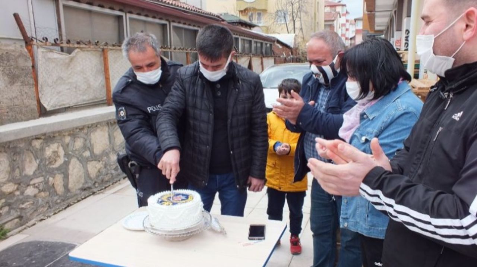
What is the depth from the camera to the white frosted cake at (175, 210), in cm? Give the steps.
Edges: (147, 210), (204, 210)
Physical span across the view ≈ 28.2 cm
Span in the image = 204 - 147 = 57 px
Focal length ≈ 350 px
Depth = focal length · physical span / span in the image = 350 · 28.2 / 57 = 173.2 cm
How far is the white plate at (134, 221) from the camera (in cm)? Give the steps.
Edges: (122, 221), (144, 221)
Physical span across the view ≈ 12.5 cm
Span in the image = 144 - 122 = 22 px
Depth = focal length · physical span / span in the image = 350 · 12.5 / 22 = 198.9 cm
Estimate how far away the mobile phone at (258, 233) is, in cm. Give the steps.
Edges: (248, 232), (265, 232)
Physical span across the view ≈ 9.0 cm
Span in the image = 265 - 248 = 17 px
Depth = focal length · physical span / span in the image = 350 · 9.0 / 17 = 185.3 cm
